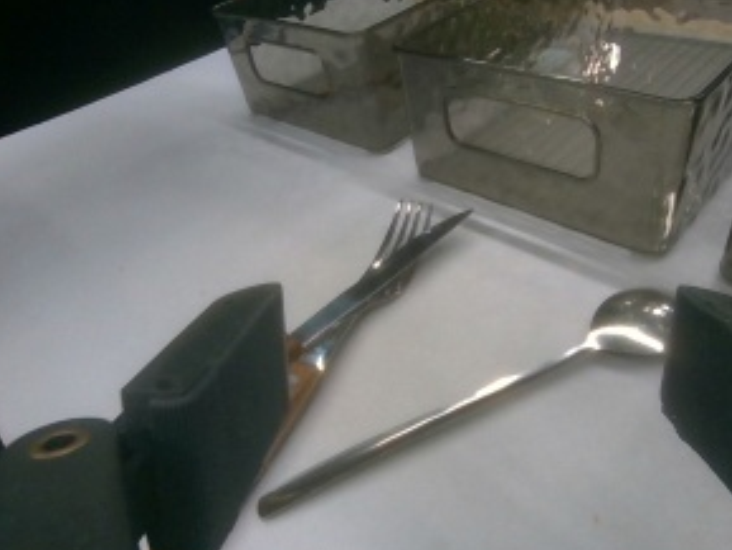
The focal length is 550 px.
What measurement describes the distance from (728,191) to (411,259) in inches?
6.51

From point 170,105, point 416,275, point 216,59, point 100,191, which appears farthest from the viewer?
point 216,59

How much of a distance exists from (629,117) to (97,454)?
0.684ft

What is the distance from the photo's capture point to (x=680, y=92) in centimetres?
34.1

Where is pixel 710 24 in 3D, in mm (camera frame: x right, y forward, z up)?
(258, 387, 189)

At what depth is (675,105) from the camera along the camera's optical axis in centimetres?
18.9

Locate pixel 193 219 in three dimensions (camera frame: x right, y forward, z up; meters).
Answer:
(-0.101, 0.340, 0.033)

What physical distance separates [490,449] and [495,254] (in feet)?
0.34

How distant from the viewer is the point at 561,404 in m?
0.20

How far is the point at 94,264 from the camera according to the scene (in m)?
0.33

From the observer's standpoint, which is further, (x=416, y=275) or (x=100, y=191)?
(x=100, y=191)

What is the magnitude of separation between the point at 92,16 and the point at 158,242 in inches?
19.24

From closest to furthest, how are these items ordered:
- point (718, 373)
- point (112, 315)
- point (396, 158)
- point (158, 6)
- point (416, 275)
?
point (718, 373) < point (416, 275) < point (112, 315) < point (396, 158) < point (158, 6)

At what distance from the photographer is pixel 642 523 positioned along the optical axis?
15.9cm

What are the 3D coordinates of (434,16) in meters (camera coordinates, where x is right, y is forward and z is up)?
(0.043, 0.336, 0.159)

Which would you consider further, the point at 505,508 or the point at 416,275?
the point at 416,275

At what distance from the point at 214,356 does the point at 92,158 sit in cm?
41.0

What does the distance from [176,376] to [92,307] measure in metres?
0.25

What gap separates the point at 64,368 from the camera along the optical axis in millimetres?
265

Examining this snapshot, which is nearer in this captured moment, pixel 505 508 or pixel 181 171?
pixel 505 508

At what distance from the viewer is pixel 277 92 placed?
39.7 cm

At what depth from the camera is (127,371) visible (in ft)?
0.84

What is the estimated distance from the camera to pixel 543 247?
26.0 cm
